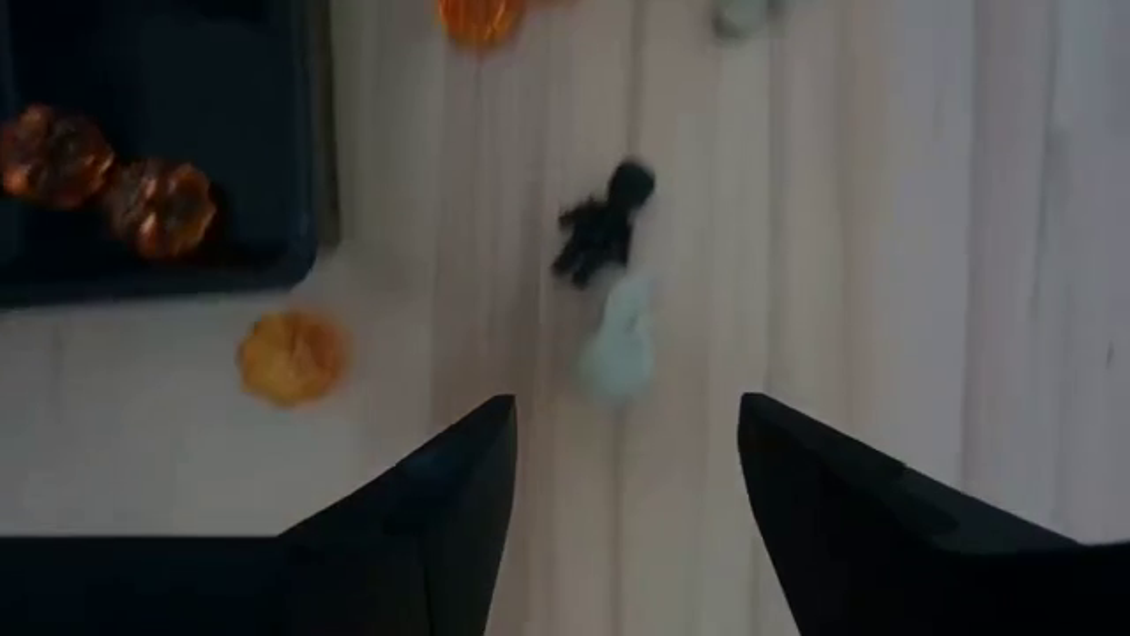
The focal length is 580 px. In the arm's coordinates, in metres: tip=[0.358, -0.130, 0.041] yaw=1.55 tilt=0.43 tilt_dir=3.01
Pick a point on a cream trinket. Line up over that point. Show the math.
Cream trinket: at (617, 347)
Going straight down, the gripper lands at: (600, 403)
Offset right in the picture ~ 0.005 m
Offset up in the picture ~ 0.014 m
Picture right, in the arm's axes = (cos(yaw), sin(yaw)) = (cos(1.55), sin(1.55)) = (0.021, 1.000)
Picture up, in the arm's axes = (-sin(yaw), cos(yaw)) = (-1.000, 0.021)
Move = offset right * picture right + offset up * picture up = 0.005 * (0.021, 1.000) + 0.014 * (-1.000, 0.021) = (-0.014, 0.005) m
New position = tip + move = (0.358, -0.130) + (-0.014, 0.005) = (0.344, -0.125) m
Distance to move = sqrt((-0.014)**2 + 0.005**2) = 0.015 m
Lined up before moving (within 0.02 m)? 0.015 < 0.02, so yes
